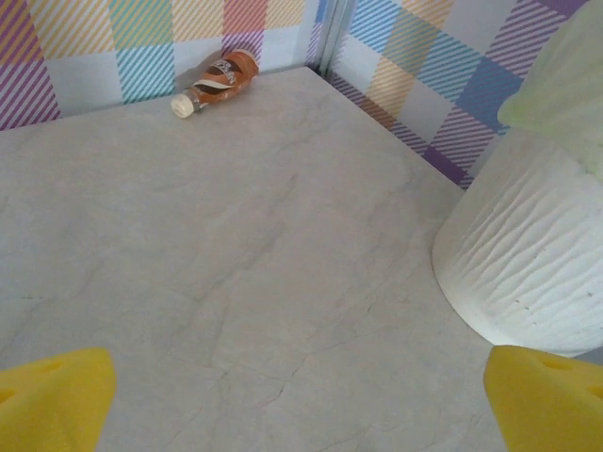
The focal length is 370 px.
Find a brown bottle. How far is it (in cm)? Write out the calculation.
Pixel: (231, 72)
Opposite edges: (206, 72), (222, 99)
Size in pixels = √((222 − 206)² + (99 − 72)²) = 31 px
True size ≈ 4.7 cm
Depth = focal length × true size ÷ size in pixels = 370 × 4.7 ÷ 31 = 56.1 cm
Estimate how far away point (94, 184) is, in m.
0.449
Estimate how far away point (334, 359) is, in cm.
37.5
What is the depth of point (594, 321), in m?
0.338
